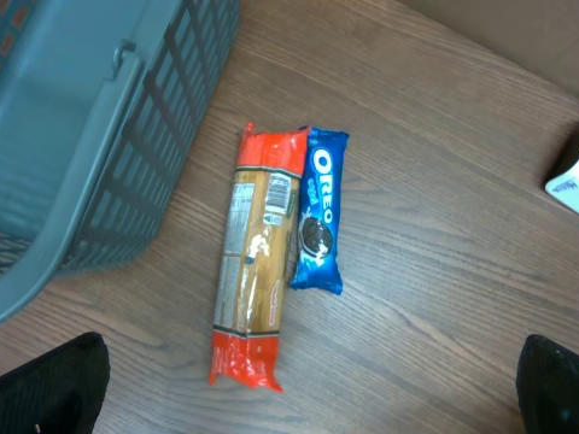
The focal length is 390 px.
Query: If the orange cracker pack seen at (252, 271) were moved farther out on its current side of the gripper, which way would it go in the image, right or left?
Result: left
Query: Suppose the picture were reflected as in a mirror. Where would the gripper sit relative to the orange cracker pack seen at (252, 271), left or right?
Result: left
